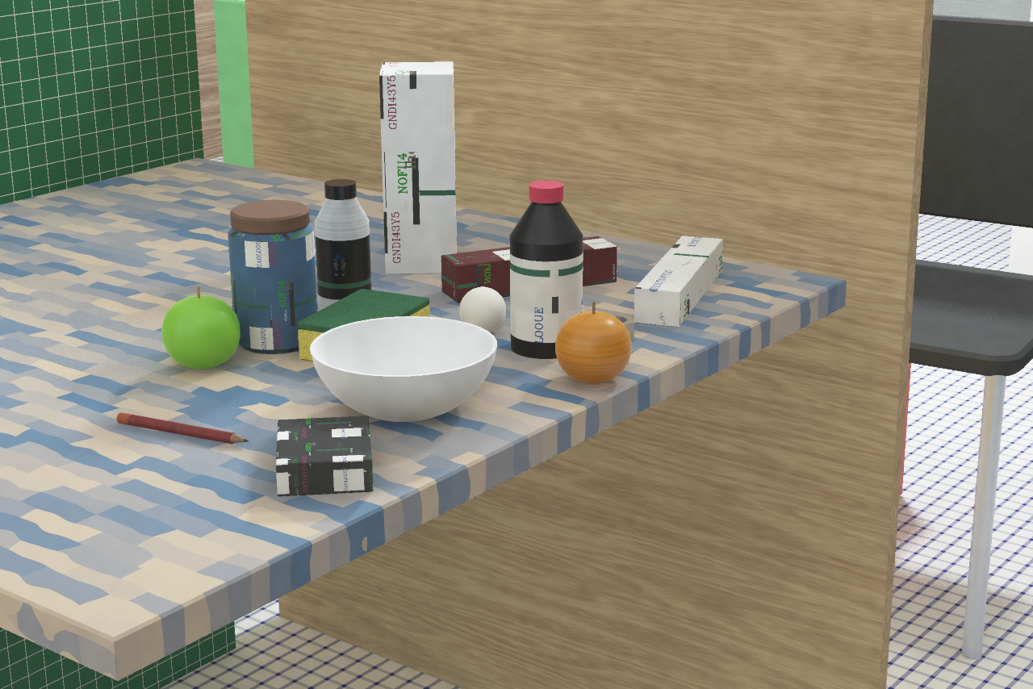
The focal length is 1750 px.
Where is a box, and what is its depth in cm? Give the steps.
Pixel: (324, 456)
Edge pixels: (276, 458), (370, 453)
Apparent span = √((370 − 276)² + (458 − 453)²) = 94 px
Actual span ≈ 6.8 cm
Distance from the camera = focal length × actual span / apparent span = 1750 × 6.8 / 94 = 126.6 cm
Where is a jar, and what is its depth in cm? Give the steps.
Pixel: (272, 273)
Edge pixels: (269, 200), (277, 353)
Apparent span = √((277 − 269)² + (353 − 200)²) = 153 px
Actual span ≈ 13.7 cm
Distance from the camera = focal length × actual span / apparent span = 1750 × 13.7 / 153 = 156.7 cm
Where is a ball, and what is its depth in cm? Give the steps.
Pixel: (483, 308)
Edge pixels: (462, 299), (504, 316)
Apparent span = √((504 − 462)² + (316 − 299)²) = 45 px
Actual span ≈ 4.1 cm
Distance from the camera = focal length × actual span / apparent span = 1750 × 4.1 / 45 = 159.4 cm
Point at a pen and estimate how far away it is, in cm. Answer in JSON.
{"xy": [179, 428], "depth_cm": 136.5}
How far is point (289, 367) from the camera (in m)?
1.518
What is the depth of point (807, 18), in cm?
184.3
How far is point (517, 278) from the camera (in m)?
1.523
